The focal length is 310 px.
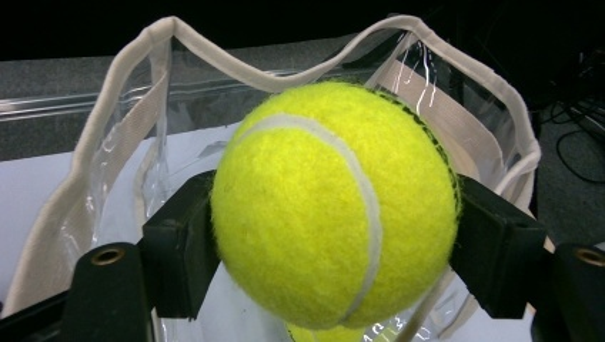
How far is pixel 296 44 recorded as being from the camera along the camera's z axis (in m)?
1.247

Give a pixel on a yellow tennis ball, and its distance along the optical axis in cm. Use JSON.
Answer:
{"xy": [333, 207], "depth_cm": 6.4}

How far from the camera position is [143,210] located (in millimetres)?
300

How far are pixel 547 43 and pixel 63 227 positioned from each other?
1543mm

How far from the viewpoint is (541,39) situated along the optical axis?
3.823 ft

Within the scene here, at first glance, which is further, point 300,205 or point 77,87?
point 77,87

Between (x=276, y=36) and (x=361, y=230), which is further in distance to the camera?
(x=276, y=36)

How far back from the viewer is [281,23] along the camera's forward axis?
118.3cm

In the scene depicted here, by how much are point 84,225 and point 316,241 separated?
0.345 ft

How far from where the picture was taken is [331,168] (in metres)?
0.064

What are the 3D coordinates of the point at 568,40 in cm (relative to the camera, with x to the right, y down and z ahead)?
(95.7, -46.7, 110.6)

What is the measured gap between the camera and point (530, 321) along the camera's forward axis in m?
0.301

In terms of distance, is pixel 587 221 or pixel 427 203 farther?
pixel 587 221

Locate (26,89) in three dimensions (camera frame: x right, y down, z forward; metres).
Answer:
(-0.997, -0.296, 1.115)

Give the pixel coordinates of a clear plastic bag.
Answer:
(121,143)

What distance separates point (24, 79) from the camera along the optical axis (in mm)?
1136

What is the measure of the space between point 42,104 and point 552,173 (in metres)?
1.955

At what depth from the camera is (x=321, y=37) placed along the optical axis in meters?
1.283

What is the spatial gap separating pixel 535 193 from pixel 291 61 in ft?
3.498
